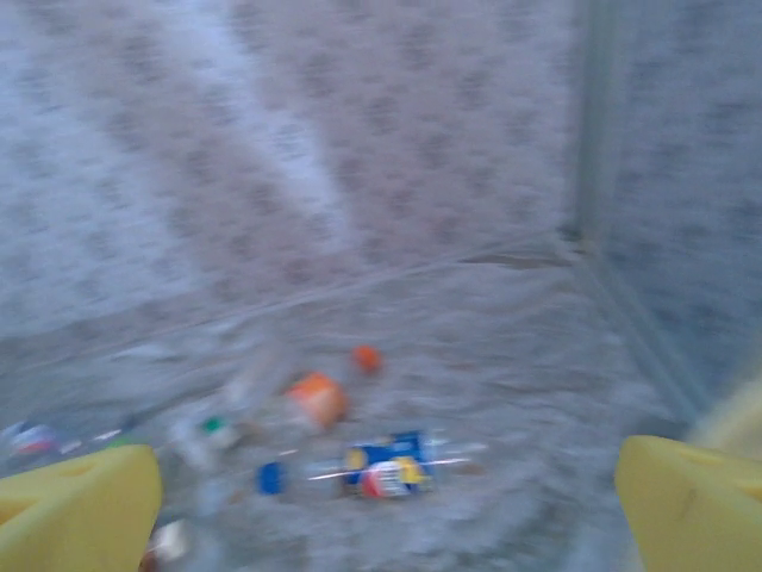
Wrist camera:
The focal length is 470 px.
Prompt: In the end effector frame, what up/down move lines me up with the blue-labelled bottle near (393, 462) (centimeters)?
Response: down: 25.5 centimeters

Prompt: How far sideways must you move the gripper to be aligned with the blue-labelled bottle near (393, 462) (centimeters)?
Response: right: 1.0 centimeters

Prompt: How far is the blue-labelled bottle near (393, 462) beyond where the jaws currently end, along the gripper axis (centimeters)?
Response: 24.6 centimeters

